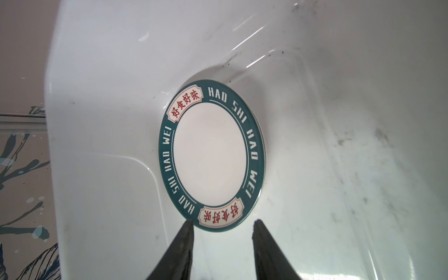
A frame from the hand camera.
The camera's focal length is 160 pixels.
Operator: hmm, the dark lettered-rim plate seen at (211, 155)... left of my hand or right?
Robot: left
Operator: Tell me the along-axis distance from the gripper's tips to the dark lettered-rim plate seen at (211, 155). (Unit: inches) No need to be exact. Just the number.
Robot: 4
